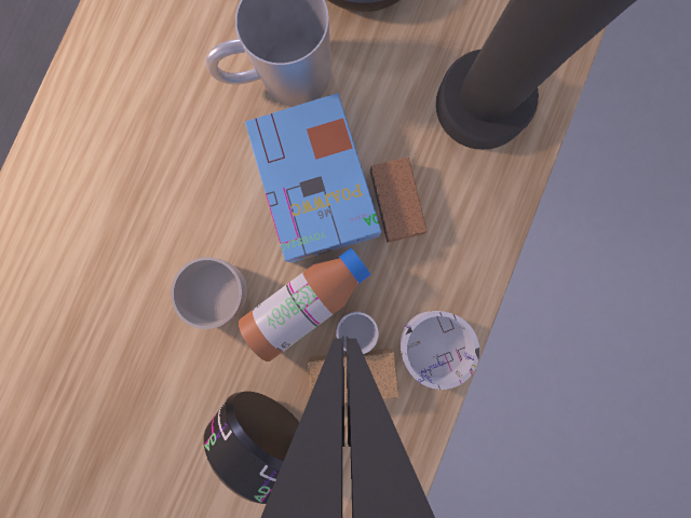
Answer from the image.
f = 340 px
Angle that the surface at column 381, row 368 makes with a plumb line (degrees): 90
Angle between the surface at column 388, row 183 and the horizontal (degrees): 0
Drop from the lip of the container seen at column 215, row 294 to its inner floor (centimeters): 2
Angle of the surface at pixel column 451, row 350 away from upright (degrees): 90
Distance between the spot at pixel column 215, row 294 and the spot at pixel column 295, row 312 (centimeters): 9
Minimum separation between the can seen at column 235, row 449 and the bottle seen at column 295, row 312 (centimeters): 3
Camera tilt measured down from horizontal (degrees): 86
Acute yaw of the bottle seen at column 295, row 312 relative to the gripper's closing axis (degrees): 36
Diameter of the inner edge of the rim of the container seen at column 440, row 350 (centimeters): 6
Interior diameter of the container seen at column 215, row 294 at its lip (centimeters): 6
